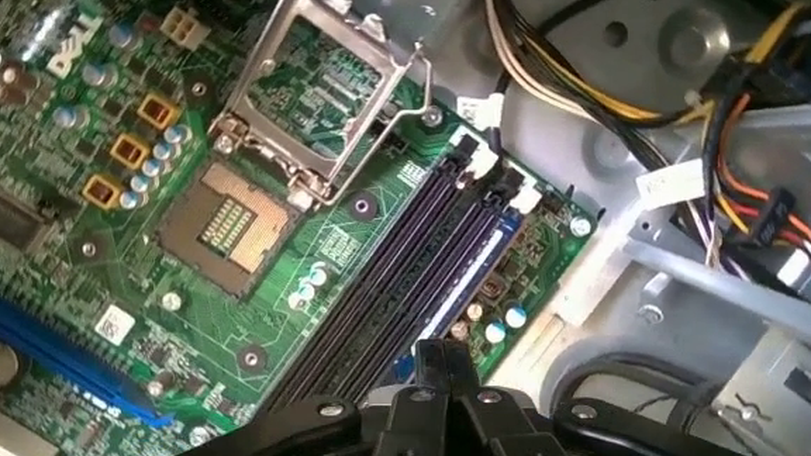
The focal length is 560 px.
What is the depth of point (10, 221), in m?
0.21
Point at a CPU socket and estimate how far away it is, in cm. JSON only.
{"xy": [227, 223], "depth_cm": 21.2}
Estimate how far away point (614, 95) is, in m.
0.22
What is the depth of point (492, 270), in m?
0.21
